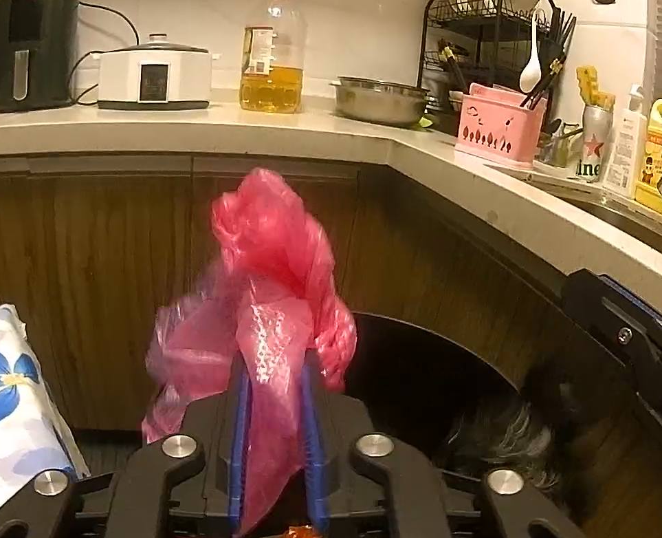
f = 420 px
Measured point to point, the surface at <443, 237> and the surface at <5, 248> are 753 millimetres apart.
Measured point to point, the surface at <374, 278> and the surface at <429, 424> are 521 millimetres apart.
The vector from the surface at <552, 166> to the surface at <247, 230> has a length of 1041 millimetres.
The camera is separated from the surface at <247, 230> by 126 millimetres.
